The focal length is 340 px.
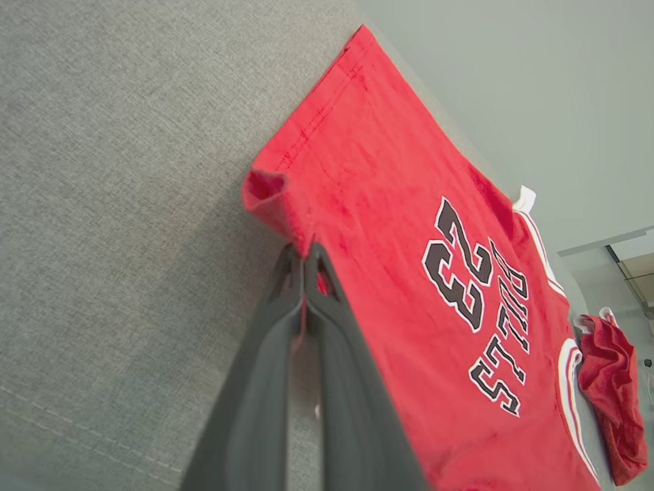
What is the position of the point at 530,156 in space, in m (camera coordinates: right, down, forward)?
(0.414, -0.182, 0.714)

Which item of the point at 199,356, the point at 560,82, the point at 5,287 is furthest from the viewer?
the point at 560,82

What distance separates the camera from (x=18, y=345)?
0.370ft

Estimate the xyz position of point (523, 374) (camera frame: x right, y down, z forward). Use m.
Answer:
(0.172, 0.113, 0.311)

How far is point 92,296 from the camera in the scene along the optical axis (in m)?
0.127

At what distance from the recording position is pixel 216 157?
6.56 inches

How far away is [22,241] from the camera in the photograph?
115 millimetres

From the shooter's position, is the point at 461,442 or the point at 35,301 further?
the point at 461,442

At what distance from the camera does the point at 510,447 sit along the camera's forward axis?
0.270m

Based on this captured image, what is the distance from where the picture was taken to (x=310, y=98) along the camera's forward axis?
220mm

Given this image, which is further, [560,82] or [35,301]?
[560,82]

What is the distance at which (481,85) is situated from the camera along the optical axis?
25.11 inches

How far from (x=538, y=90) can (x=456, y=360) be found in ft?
1.938

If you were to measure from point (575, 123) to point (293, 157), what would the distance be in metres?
0.679

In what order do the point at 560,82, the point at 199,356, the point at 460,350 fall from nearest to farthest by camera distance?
1. the point at 199,356
2. the point at 460,350
3. the point at 560,82

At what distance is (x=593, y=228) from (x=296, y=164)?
0.861m

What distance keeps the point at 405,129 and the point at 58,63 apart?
0.248m

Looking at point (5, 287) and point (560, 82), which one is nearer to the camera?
point (5, 287)

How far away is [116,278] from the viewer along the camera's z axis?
0.132 metres

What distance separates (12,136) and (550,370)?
1.460ft

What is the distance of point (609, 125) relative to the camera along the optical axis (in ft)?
2.070

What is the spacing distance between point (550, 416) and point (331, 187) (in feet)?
1.000

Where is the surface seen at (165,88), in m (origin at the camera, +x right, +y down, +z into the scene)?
(-0.081, -0.079, 0.157)
